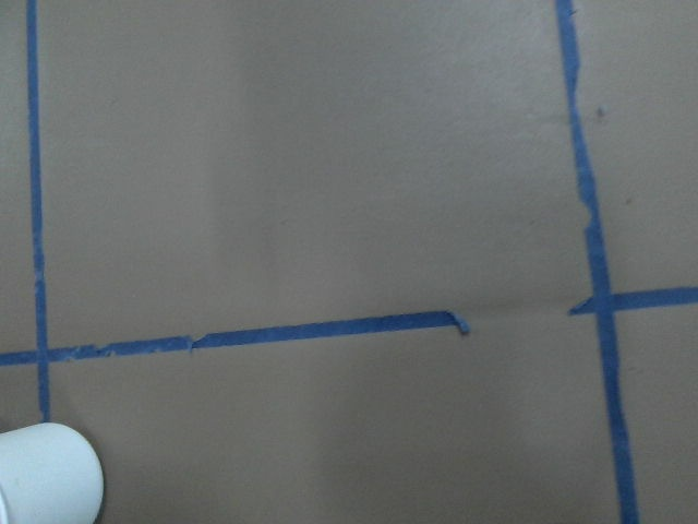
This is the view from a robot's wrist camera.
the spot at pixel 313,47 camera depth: 349 millimetres
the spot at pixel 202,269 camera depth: 356 millimetres
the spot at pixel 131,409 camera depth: 360 millimetres
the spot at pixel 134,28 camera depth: 384 millimetres
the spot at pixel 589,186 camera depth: 301 millimetres
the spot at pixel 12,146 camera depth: 403 millimetres
